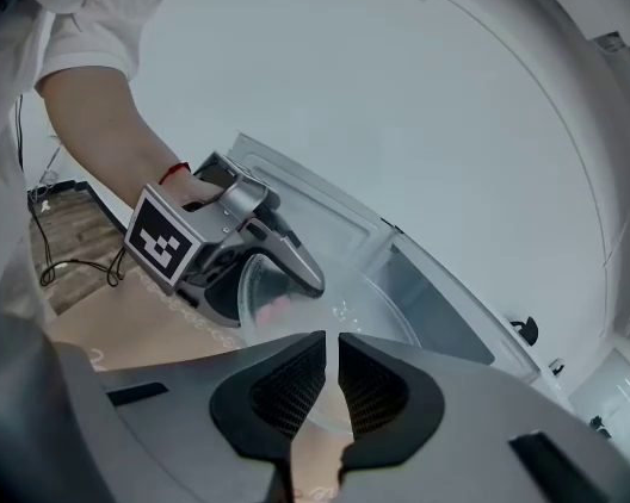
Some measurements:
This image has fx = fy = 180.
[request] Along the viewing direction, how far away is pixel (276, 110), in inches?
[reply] Roughly 21.4in.
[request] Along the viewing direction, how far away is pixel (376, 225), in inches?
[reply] Roughly 13.4in.
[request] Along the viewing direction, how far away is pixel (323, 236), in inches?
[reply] Roughly 14.1in.
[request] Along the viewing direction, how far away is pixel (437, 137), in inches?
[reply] Roughly 18.5in.
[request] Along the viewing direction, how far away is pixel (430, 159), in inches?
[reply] Roughly 19.6in.
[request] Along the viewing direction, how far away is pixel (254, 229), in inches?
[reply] Roughly 6.5in.
